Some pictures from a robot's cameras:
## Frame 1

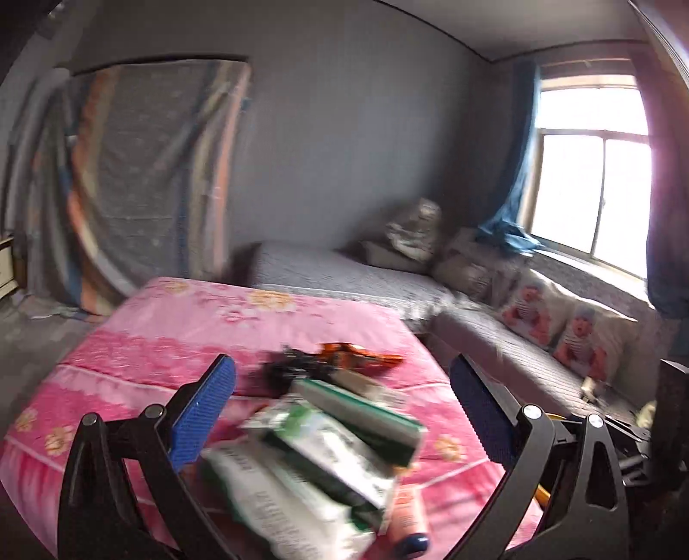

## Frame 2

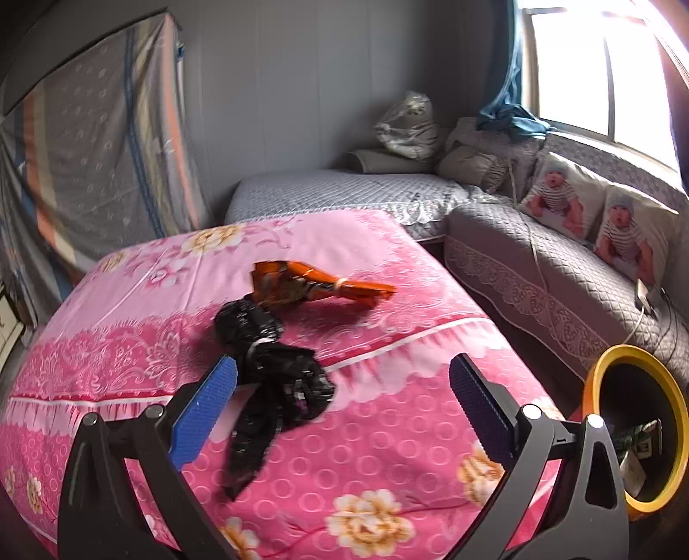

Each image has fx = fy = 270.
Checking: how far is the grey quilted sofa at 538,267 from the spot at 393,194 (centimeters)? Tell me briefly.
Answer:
I'd say 70.9 centimeters.
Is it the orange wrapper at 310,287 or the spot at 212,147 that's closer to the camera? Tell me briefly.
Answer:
The orange wrapper at 310,287, I think.
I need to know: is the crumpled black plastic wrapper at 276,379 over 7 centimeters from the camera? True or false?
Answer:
True
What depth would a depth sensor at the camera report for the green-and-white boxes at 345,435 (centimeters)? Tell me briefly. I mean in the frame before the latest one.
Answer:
That's 22.8 centimeters.
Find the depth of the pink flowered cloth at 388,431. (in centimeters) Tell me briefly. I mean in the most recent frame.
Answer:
I'd estimate 16.4 centimeters.
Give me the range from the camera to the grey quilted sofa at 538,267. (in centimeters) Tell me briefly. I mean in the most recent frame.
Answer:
Its depth is about 67.2 centimeters.
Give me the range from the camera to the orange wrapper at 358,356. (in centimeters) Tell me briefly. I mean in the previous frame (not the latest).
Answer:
Somewhere near 44.3 centimeters.
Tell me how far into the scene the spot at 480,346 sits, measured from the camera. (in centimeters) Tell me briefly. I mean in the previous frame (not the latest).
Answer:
Around 101.4 centimeters.
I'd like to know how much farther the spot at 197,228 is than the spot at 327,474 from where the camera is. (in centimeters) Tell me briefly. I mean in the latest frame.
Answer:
Around 110.4 centimeters, I think.
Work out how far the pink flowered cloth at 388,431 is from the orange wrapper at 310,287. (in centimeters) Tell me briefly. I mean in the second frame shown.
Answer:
They're about 15.9 centimeters apart.
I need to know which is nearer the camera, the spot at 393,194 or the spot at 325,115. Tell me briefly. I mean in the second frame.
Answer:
The spot at 393,194 is nearer the lens.
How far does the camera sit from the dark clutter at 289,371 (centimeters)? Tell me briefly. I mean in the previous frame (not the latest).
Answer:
It's roughly 36.9 centimeters from the lens.
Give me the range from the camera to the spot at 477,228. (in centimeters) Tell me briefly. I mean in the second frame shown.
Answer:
The camera is 92.4 centimeters from the spot at 477,228.
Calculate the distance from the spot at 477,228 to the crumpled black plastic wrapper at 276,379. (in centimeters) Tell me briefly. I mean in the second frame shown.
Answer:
Close to 97.2 centimeters.
